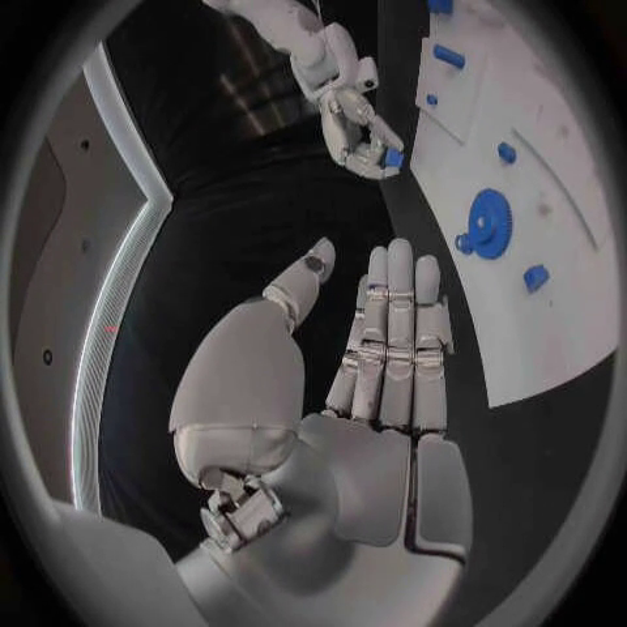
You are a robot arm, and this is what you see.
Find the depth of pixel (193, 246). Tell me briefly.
Roughly 1020 millimetres from the viewpoint.

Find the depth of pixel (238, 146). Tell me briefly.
Roughly 1214 millimetres from the viewpoint.

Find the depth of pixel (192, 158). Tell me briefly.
Roughly 1147 millimetres from the viewpoint.

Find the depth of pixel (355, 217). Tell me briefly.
Roughly 1006 millimetres from the viewpoint.

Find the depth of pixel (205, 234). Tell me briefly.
Roughly 1057 millimetres from the viewpoint.

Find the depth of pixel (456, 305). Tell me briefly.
Roughly 214 millimetres from the viewpoint.

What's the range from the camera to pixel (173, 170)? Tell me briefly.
About 1149 millimetres.

